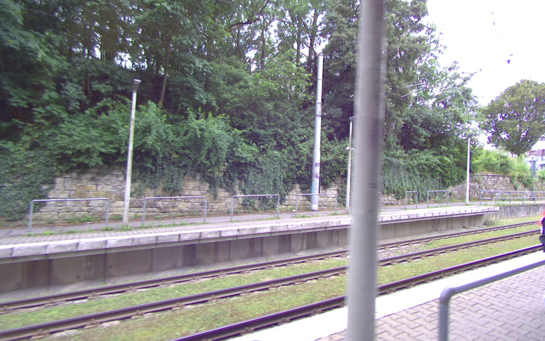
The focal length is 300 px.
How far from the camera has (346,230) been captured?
12.5 metres

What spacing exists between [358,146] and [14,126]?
14.7m

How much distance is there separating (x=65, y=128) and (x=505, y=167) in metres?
32.2

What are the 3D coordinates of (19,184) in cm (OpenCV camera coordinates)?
(-802, 43, 935)

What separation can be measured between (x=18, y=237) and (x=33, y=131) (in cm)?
412

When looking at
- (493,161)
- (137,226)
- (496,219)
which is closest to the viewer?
(137,226)

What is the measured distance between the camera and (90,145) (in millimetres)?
10079

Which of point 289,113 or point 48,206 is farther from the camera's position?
point 289,113

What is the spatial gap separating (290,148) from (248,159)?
10.5 feet

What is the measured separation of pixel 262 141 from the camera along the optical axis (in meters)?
14.5

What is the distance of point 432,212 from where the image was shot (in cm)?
1460

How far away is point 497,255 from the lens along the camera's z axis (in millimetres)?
9939

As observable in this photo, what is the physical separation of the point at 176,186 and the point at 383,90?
37.4 ft

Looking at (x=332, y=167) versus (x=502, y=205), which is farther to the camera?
(x=502, y=205)

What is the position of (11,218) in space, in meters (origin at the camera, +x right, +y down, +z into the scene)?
(-8.08, 1.43, 9.14)

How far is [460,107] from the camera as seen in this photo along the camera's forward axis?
22233 mm

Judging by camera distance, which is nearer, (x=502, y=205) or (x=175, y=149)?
(x=175, y=149)

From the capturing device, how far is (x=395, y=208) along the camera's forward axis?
15394 millimetres

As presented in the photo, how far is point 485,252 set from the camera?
1059 cm

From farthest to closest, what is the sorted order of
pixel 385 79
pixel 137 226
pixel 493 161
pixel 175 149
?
1. pixel 493 161
2. pixel 175 149
3. pixel 137 226
4. pixel 385 79

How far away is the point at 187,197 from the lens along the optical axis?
397 inches

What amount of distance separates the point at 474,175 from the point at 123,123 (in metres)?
25.6

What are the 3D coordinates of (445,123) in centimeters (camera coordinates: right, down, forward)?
(1190, -310, 2100)
